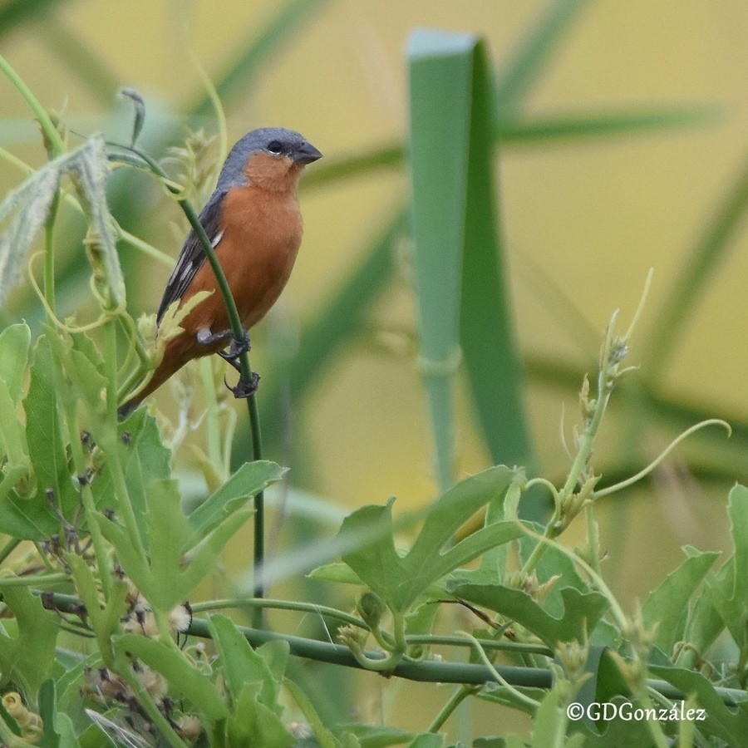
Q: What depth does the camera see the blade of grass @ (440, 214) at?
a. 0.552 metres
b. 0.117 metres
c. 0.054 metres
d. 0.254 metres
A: a
